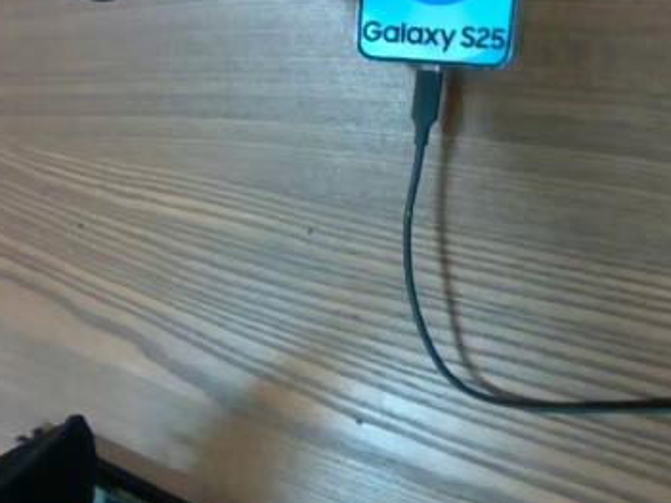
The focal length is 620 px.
Straight-line distance, the point at column 454, row 490 to the point at column 367, row 297 in cm?
Roughly 11.2 cm.

How much distance separates the camera from the point at column 551, row 182 in cm?
I'd estimate 26.7 cm.

The point at column 454, row 490 or the point at column 132, row 324, which one's closer?
The point at column 454, row 490, by the look of it.

What's the length of the vector from the point at column 551, row 182 to the point at column 626, row 371 in cm?
Straight line: 9.0 cm.

For this image, determine the depth of the point at column 627, row 94. (in cm)
About 24.2 cm.

Which is nearest the camera out of the point at column 367, row 297 and the point at column 626, row 371?
It's the point at column 626, row 371.

